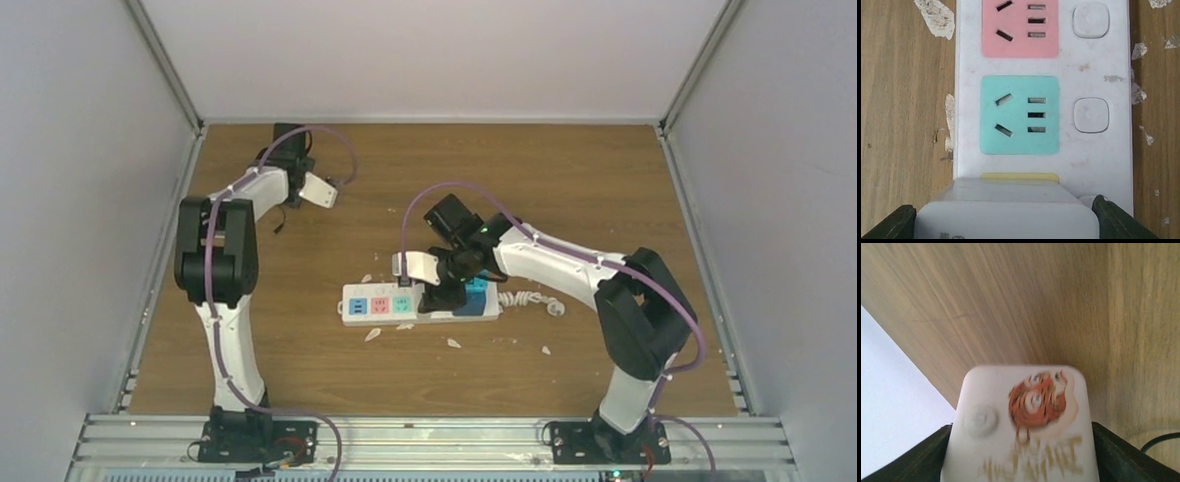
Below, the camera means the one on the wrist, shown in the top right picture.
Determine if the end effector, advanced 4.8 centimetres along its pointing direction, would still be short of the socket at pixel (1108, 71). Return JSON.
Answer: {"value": true}
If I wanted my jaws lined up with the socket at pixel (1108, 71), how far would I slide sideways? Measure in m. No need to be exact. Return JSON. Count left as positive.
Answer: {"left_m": -0.05}
